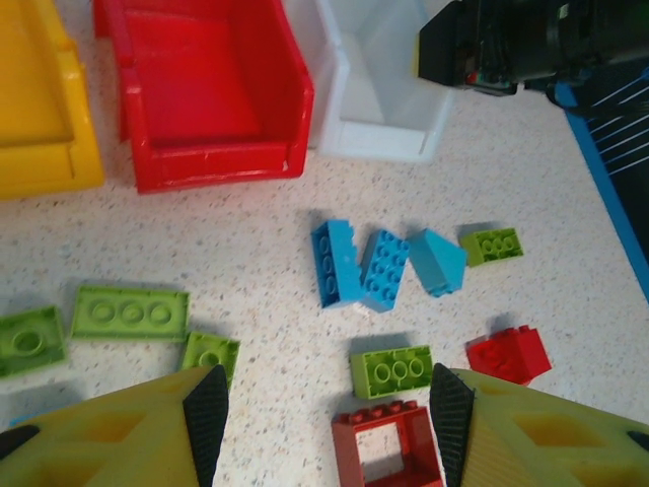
**Depth check: is pixel (212, 70) in front of pixel (576, 351) from the camera's point of view? True or false?**
True

**How far is pixel (212, 70) away from pixel (75, 209)?**
Roughly 16.1 centimetres

**distance camera pixel (75, 209)**
Roughly 25.3 centimetres

**Tell me how far into the scene pixel (507, 183) sits, measured from the camera.**
Roughly 47.0 centimetres

**Given pixel (432, 175) and pixel (304, 128), return the one closer to the camera.**
Pixel (304, 128)

**From the camera, how far is pixel (189, 268)?**
Roughly 27.4 centimetres

**So how far is pixel (189, 268) from pixel (576, 351)?**
Roughly 41.3 centimetres

